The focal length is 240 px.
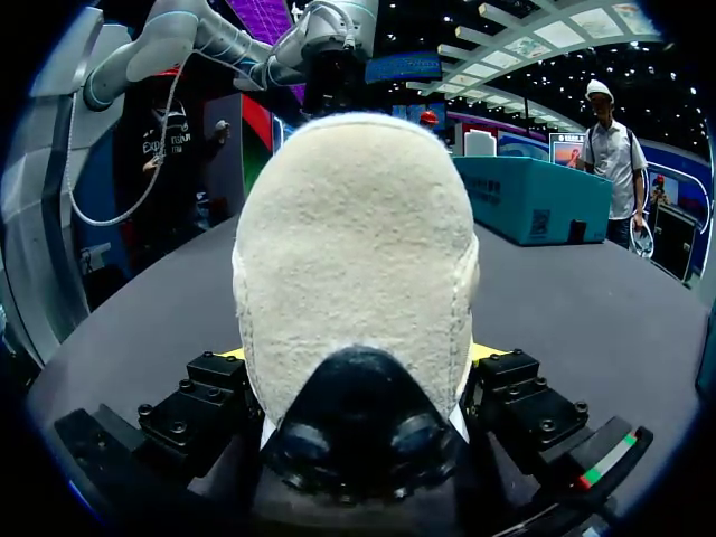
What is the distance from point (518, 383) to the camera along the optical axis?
0.205 ft

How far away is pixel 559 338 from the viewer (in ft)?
0.421

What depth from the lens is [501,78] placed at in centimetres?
420.7

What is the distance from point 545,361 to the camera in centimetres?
11.2

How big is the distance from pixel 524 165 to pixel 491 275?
0.198 metres

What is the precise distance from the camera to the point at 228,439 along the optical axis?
4.6 centimetres

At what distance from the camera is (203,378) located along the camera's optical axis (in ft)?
0.203

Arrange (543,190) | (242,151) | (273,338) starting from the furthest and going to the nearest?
(242,151), (543,190), (273,338)

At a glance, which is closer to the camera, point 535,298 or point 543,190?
point 535,298

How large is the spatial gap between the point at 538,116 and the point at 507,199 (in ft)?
26.776

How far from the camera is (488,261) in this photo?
0.271m

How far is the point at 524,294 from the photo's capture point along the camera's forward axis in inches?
7.58

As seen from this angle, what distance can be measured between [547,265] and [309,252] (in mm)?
322

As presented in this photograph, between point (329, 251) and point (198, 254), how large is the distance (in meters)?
0.369

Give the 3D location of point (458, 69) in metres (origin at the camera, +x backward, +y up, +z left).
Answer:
(-4.554, 5.106, -2.573)

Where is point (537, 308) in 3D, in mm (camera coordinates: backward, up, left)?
(-169, -46, -158)

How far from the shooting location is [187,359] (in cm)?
12.2

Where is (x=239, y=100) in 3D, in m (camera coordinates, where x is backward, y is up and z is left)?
(-3.721, 3.358, 2.631)

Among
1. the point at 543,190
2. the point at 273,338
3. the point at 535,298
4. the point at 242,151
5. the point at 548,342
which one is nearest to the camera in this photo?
the point at 273,338

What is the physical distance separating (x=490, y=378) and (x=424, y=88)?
290.65 inches

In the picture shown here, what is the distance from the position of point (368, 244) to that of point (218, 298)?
0.210 meters

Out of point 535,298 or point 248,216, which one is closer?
point 248,216
